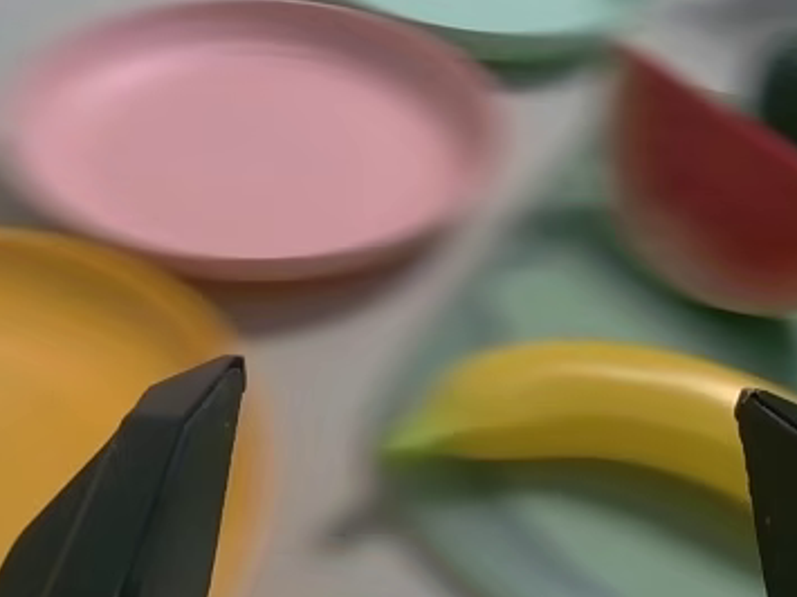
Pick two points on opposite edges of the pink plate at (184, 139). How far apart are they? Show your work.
Real size: about 19.3 cm
Edges: (1, 139), (495, 139)
Apparent size = 495 - 1 = 494 px
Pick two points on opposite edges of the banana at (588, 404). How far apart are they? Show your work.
Real size: about 3.5 cm
Edges: (581, 458), (598, 342)
Apparent size = sqrt((598 - 581)^2 + (458 - 342)^2) = 117 px
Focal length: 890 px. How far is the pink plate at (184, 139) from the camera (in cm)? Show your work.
Distance = focal length * real size / apparent size = 890 * 19.3 / 494 = 34.8 cm
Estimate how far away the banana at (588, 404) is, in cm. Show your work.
Distance = focal length * real size / apparent size = 890 * 3.5 / 117 = 26.6 cm
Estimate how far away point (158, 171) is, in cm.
35.4
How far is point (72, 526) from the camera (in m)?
0.086
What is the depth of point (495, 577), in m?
0.245
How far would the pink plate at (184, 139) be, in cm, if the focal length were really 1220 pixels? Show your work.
Distance = focal length * real size / apparent size = 1220 * 19.3 / 494 = 47.7 cm
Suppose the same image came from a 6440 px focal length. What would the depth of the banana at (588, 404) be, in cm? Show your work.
Distance = focal length * real size / apparent size = 6440 * 3.5 / 117 = 192.6 cm
